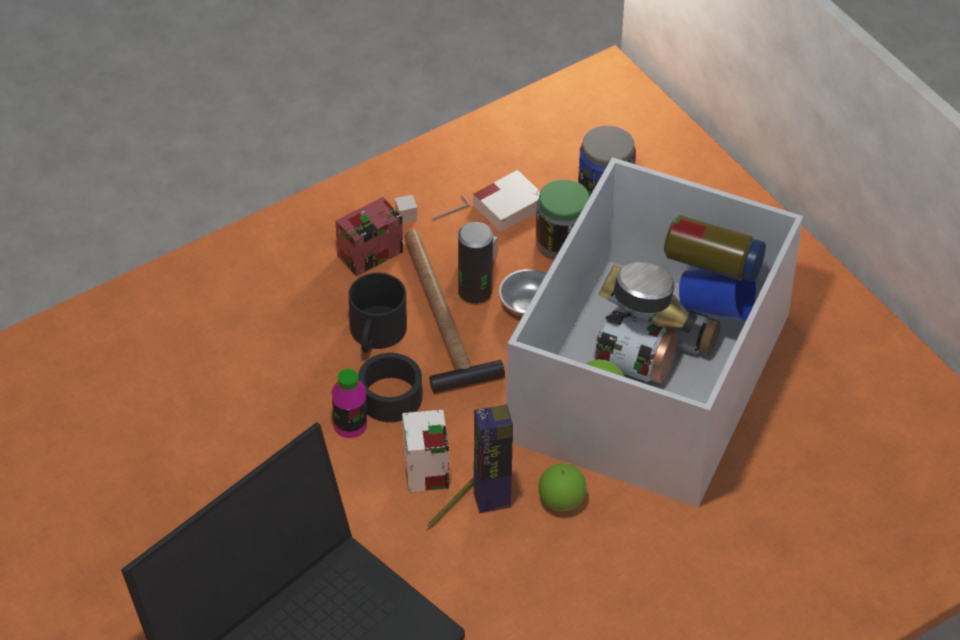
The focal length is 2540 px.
Query: Is it the can at (644, 288) or the surface at (587, 11) that's farther from the camera? Answer in a sentence.
Result: The more distant is the surface at (587, 11).
Query: Is it the surface at (342, 612) or the surface at (290, 189) that's farther from the camera? Answer in a sentence.
Result: The more distant is the surface at (290, 189).
Query: Give the depth of the bottle at (349, 405) relative to the camera. Report lengths in metres. Tell me briefly.
Result: Somewhere near 3.66 metres.
